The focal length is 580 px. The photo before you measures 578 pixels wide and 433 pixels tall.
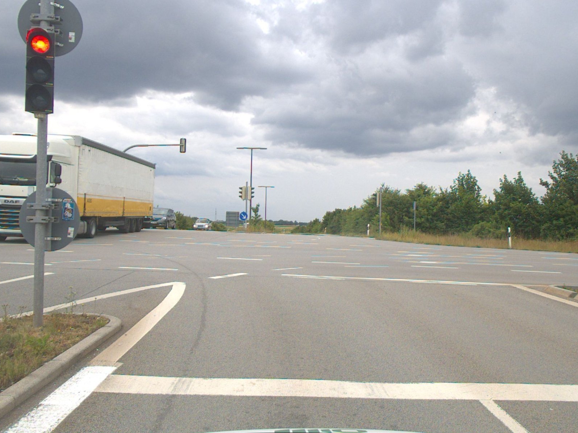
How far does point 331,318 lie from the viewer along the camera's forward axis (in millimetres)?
8545

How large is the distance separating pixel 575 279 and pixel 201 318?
11.2 metres

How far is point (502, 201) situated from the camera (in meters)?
44.8

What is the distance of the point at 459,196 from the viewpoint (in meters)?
47.0

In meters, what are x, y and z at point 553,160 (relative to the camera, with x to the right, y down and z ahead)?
(19.42, -3.97, 42.78)

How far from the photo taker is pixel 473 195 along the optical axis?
46.1m

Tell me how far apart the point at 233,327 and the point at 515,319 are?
4.27 meters

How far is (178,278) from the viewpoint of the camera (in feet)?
41.0

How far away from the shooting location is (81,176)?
24048 mm

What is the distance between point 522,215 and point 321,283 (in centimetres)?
3506

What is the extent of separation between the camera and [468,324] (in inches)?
328

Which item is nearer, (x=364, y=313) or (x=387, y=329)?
(x=387, y=329)

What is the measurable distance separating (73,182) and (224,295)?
593 inches

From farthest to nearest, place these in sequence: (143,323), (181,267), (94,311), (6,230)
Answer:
(6,230)
(181,267)
(94,311)
(143,323)

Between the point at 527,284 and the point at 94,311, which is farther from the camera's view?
the point at 527,284

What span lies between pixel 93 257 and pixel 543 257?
17.4 meters

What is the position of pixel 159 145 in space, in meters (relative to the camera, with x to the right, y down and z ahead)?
(-9.79, -5.08, 43.91)

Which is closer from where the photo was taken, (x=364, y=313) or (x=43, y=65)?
(x=43, y=65)

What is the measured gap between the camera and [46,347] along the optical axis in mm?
5738

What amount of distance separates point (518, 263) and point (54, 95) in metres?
16.9

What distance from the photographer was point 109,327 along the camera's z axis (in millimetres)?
7071

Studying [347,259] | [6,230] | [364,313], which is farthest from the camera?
[6,230]

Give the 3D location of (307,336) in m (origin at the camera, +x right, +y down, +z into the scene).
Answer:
(0.23, 1.44, 7.30)
